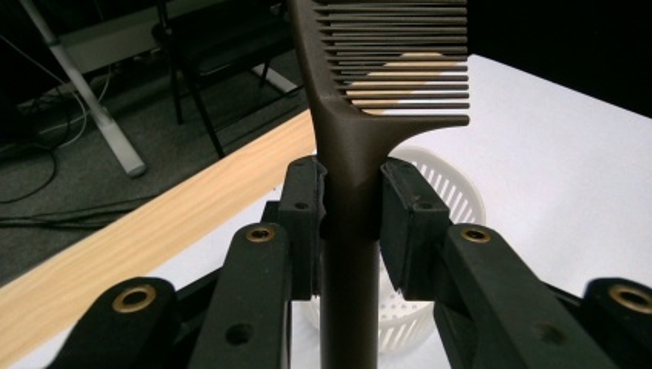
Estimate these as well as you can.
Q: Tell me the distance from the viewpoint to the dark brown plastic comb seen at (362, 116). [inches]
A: About 4 inches from the camera.
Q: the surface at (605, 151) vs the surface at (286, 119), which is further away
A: That would be the surface at (286, 119).
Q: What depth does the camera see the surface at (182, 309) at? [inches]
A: Approximately 3 inches.
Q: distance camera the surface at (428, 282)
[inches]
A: 3 inches or so.
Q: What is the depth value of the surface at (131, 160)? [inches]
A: The camera is 49 inches from the surface at (131, 160).
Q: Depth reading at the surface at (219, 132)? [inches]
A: Approximately 54 inches.
